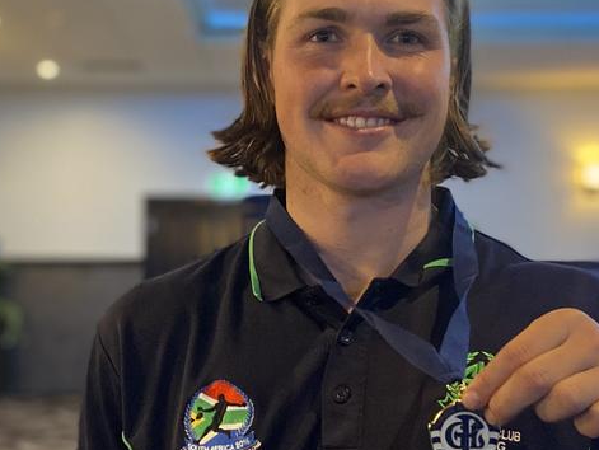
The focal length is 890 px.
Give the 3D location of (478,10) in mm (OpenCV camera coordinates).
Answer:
(1094, -1308, 5387)

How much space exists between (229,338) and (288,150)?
0.74ft

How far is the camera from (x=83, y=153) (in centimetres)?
753

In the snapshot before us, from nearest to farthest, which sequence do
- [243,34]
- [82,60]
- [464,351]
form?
[464,351] → [243,34] → [82,60]

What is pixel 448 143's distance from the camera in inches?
42.8

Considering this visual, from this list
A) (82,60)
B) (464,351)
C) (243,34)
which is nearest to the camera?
(464,351)

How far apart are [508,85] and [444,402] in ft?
20.6

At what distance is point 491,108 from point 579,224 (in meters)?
1.15

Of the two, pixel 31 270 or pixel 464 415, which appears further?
pixel 31 270

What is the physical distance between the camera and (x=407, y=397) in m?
0.89

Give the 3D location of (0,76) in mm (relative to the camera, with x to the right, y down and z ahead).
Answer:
(-2361, -1173, 7174)

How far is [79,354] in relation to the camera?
7.54 meters

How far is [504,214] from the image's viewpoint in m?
6.98

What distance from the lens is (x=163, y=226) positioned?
2.20 metres

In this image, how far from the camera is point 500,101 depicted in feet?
23.2

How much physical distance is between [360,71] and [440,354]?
29cm

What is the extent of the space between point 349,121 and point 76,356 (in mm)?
7040

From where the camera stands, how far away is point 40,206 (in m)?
7.53

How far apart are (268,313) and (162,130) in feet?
22.1

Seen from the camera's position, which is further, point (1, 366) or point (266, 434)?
point (1, 366)

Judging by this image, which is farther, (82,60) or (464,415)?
(82,60)

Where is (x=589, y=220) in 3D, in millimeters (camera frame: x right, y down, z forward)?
(2281, -35, 6919)

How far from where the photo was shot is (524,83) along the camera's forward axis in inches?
268
